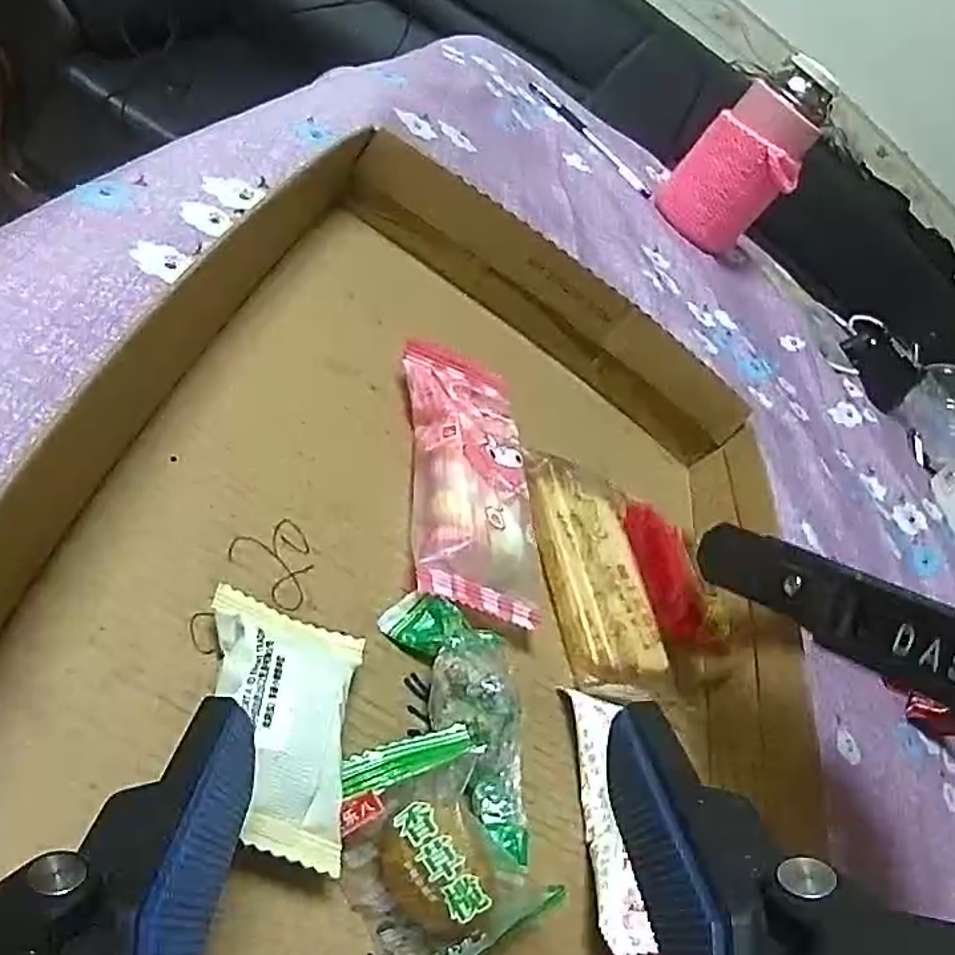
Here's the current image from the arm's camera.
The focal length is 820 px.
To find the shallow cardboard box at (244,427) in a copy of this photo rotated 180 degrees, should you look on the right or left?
Right
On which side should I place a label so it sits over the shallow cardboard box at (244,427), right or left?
Left
